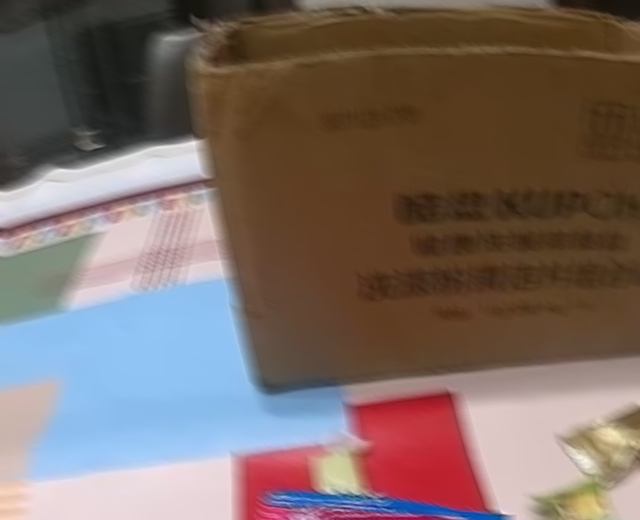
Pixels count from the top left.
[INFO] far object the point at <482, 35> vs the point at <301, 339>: the point at <482, 35>
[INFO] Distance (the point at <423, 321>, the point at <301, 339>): 5.3 centimetres
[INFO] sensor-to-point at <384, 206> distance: 21.9 centimetres
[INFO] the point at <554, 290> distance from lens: 24.1 centimetres
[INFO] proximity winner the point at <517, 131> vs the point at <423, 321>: the point at <517, 131>
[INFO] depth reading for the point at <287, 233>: 22.3 centimetres
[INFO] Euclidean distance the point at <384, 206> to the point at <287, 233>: 3.8 centimetres
